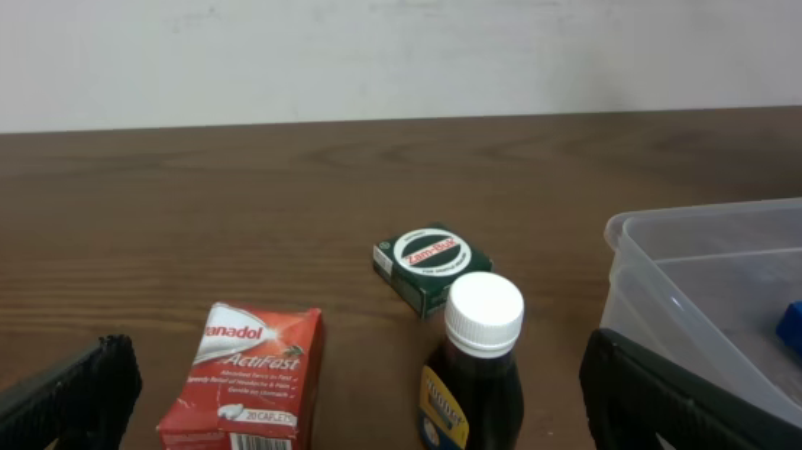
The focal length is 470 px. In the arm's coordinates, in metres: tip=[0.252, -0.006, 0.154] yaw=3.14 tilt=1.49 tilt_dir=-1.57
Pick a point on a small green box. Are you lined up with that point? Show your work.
Small green box: at (423, 259)
Where the gripper would land if lowered straight down: below the image
Error right in the image ~ 0.053 m
Error up in the image ~ 0.202 m
Image right, in the arm's axes = (cos(yaw), sin(yaw)) = (cos(3.14), sin(3.14)) = (-1.000, 0.002)
Image up, in the arm's axes = (-sin(yaw), cos(yaw)) = (-0.002, -1.000)
Move = error right * image right + error up * image up = 0.053 * (-1.000, 0.002) + 0.202 * (-0.002, -1.000) = (-0.053, -0.202) m
Goal = tip + move = (0.252, -0.006) + (-0.053, -0.202) = (0.199, -0.208) m
Length of the move = sqrt((-0.053)**2 + (-0.202)**2) = 0.209 m
Lined up (within 0.02 m)? 0.209 >= 0.02, so no
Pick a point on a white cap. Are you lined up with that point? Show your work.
White cap: at (484, 311)
Where the gripper would land if lowered straight down: below the image
Error right in the image ~ 0.053 m
Error up in the image ~ 0.068 m
Image right, in the arm's axes = (cos(yaw), sin(yaw)) = (cos(3.14), sin(3.14)) = (-1.000, 0.002)
Image up, in the arm's axes = (-sin(yaw), cos(yaw)) = (-0.002, -1.000)
Move = error right * image right + error up * image up = 0.053 * (-1.000, 0.002) + 0.068 * (-0.002, -1.000) = (-0.053, -0.068) m
Goal = tip + move = (0.252, -0.006) + (-0.053, -0.068) = (0.199, -0.074) m
Length of the move = sqrt((-0.053)**2 + (-0.068)**2) = 0.086 m
Lined up (within 0.02 m)? 0.086 >= 0.02, so no
